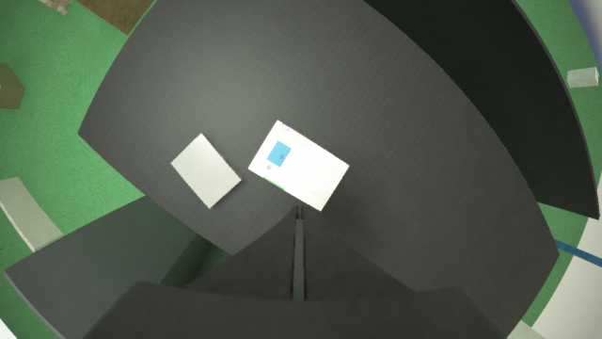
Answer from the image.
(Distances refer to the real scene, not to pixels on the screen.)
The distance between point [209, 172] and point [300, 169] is 13.7 cm.
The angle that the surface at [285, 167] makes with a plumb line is 90°.
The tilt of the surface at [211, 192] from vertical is 90°.
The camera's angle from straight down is 9°.
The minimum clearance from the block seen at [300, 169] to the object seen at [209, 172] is 1.9 cm.
